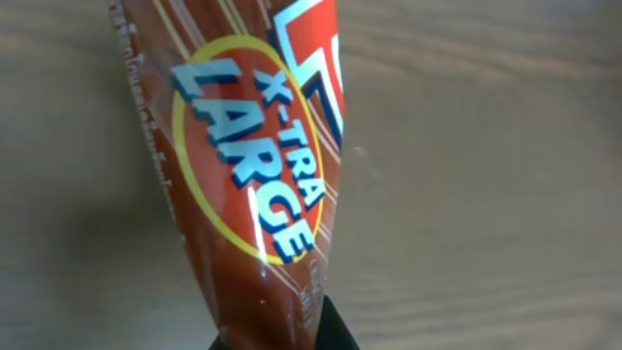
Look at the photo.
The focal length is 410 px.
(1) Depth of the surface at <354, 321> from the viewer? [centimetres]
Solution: 22.5 centimetres
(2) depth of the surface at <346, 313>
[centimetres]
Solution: 22.4 centimetres
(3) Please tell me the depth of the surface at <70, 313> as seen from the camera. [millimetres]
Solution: 172 millimetres
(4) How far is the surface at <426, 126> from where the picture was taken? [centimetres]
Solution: 28.5 centimetres
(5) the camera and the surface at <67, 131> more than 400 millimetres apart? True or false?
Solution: false
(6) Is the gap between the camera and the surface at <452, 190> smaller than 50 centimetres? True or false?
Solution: true
